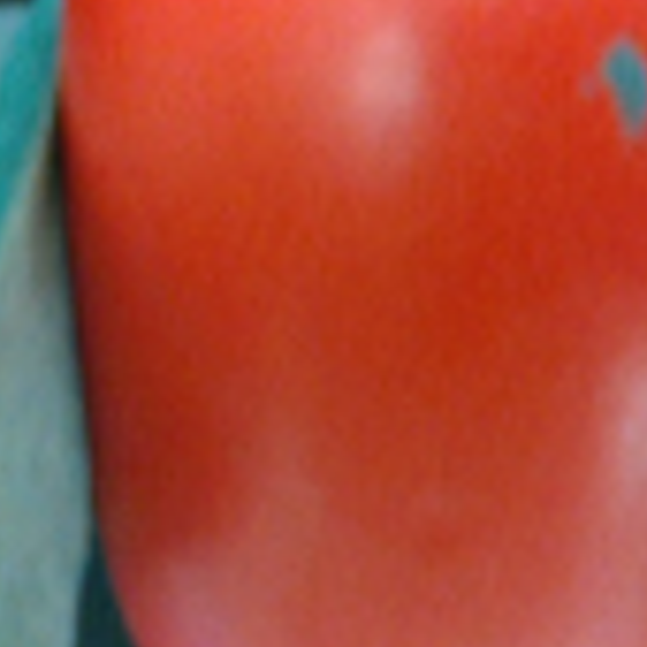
- depth of the spot at (285, 574)
Roughly is fine.
- around 6 centimetres
- How far does the spot @ (445, 300) lie from the point of view of this shot? Roughly is fine.
- around 5 centimetres
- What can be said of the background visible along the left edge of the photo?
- It is a blurry, pale grey-green area with a teal patch at the top.
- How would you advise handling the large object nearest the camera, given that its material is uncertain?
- Grip gently and avoid squeezing.
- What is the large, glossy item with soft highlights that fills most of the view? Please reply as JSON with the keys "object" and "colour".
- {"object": "unidentified smooth, shiny item with a curved edge", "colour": "red"}
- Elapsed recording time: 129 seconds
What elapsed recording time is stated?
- 129 seconds
